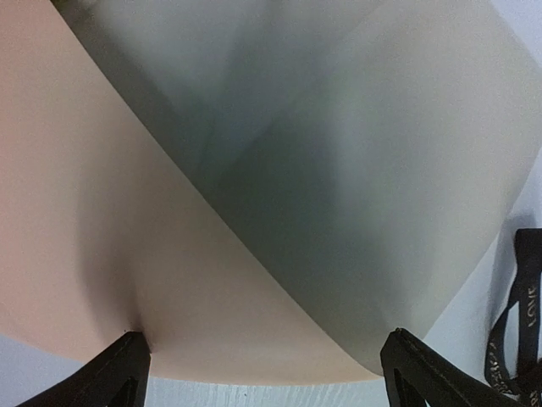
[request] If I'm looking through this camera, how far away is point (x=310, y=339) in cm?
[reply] about 13.1 centimeters
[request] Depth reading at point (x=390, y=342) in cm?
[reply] about 9.4 centimeters
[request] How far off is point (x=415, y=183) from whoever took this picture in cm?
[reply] about 12.9 centimeters
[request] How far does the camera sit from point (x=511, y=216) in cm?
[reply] about 13.1 centimeters
